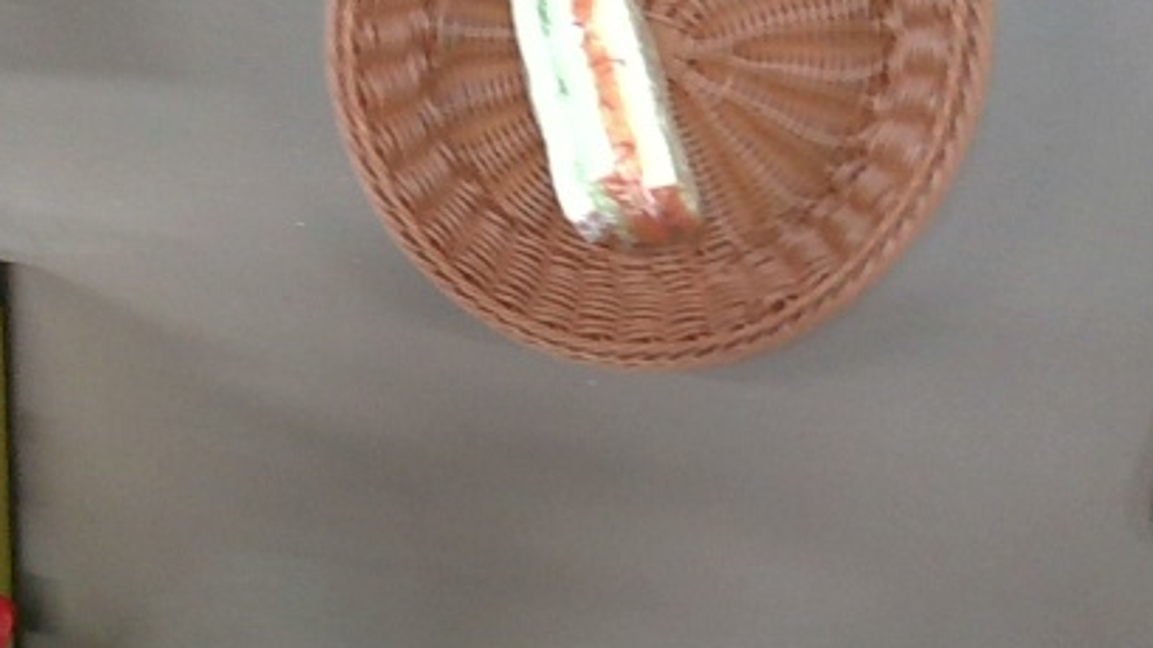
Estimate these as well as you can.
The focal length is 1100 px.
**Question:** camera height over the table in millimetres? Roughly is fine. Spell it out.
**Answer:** Five hundred sixty-nine millimetres

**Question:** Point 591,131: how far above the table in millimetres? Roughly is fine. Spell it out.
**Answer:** One hundred nine millimetres

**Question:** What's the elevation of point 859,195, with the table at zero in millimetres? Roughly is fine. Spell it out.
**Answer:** Twenty-five millimetres

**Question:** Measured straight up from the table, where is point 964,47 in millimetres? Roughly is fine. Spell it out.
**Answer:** Forty-nine millimetres

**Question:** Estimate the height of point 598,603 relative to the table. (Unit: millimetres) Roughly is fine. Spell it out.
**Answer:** Zero millimetres

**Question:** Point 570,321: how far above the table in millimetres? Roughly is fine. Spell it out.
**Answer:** Forty-two millimetres

